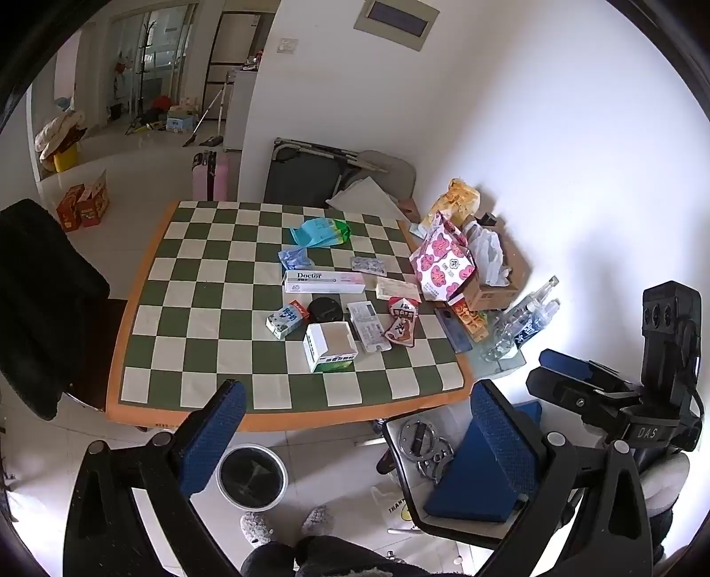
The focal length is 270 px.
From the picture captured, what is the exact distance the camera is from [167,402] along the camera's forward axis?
398 millimetres

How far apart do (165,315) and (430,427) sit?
2.858ft

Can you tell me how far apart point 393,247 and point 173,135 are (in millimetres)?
3379

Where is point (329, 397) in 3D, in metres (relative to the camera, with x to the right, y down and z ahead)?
(-0.057, 0.194, 0.530)

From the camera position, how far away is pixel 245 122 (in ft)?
6.968

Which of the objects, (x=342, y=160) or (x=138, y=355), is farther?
(x=342, y=160)

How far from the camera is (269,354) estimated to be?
21.33 inches

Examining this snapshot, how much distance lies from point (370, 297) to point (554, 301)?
59.2cm

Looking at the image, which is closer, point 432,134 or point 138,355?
point 138,355

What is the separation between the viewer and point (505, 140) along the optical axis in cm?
80.7

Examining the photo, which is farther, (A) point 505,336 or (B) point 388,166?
(B) point 388,166

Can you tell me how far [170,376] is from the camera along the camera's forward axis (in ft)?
1.413

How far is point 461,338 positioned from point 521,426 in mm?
726

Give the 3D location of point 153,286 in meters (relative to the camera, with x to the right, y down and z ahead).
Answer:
(-0.495, -0.040, 0.524)

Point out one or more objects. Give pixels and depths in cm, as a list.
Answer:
- bin (252, 476): 87.0 cm
- doctor box (324, 281): 67.3 cm

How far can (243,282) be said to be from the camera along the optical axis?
628 millimetres

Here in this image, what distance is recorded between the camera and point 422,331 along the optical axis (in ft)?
2.389

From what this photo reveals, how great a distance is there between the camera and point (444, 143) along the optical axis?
1.163m
